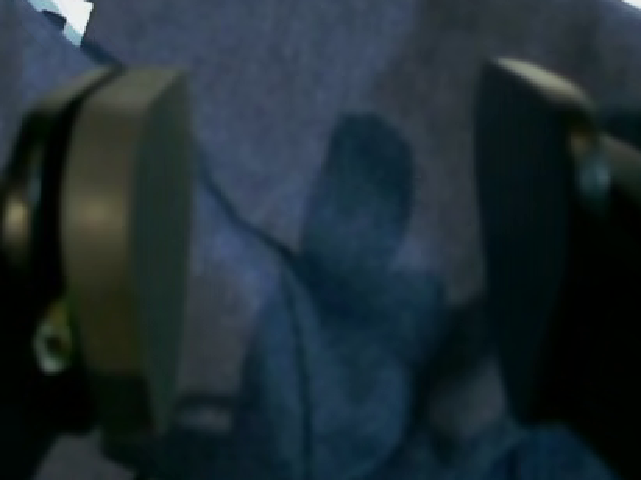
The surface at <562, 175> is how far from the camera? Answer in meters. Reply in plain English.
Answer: The surface at <562, 175> sits about 0.088 m away.
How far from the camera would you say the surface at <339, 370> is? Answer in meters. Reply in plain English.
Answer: Maybe 0.173 m.
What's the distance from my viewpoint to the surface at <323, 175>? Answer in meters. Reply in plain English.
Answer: The depth is 0.185 m.
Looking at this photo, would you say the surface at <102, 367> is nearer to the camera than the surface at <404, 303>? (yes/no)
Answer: Yes
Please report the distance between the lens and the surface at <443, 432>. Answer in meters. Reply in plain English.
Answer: 0.189 m from the camera.
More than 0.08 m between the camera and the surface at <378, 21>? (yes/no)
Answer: Yes
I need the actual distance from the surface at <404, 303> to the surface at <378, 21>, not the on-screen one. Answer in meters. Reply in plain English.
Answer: Looks like 0.062 m.
